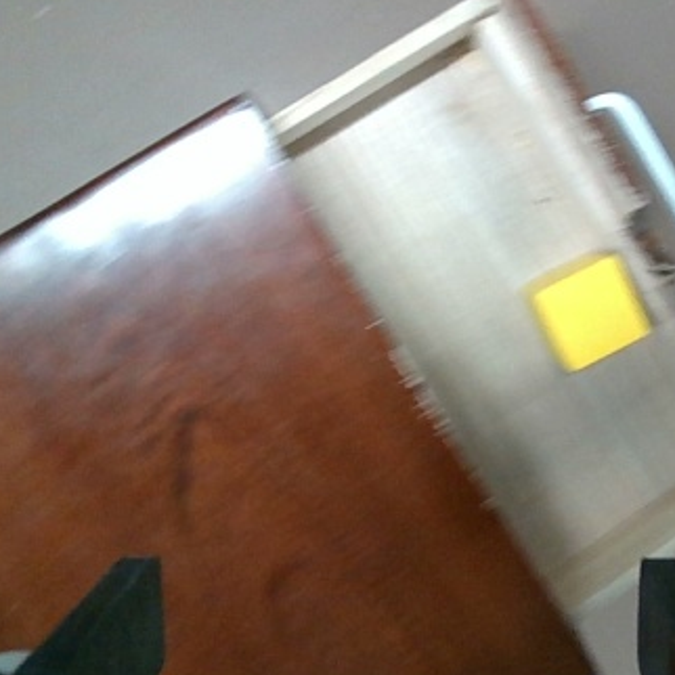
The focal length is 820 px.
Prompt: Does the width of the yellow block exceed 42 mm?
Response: yes

